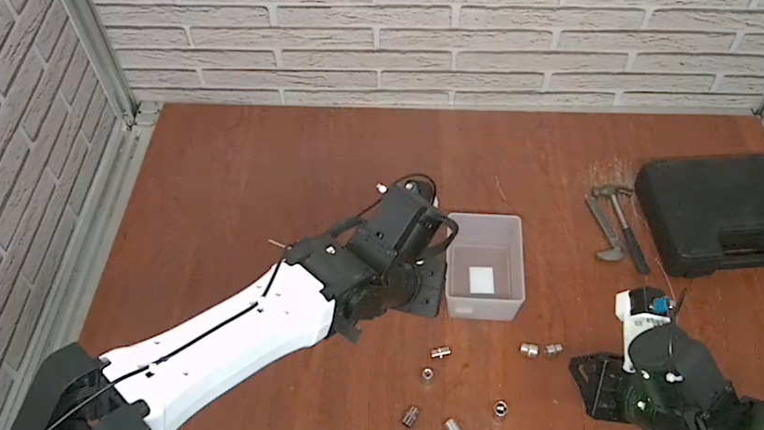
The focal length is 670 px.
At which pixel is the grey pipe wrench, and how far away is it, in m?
(599, 202), 1.100 m
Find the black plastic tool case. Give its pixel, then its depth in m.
(709, 215), 1.015 m
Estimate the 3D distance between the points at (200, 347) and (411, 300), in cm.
28.5
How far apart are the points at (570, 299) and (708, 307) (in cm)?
20.0
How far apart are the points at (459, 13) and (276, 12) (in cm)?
30.3
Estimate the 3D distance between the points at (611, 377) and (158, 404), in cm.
46.5
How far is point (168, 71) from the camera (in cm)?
120.6
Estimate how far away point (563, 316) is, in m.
0.97
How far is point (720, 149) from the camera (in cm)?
119.1
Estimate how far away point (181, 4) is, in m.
1.10
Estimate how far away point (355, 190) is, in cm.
111.1
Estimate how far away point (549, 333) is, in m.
0.96
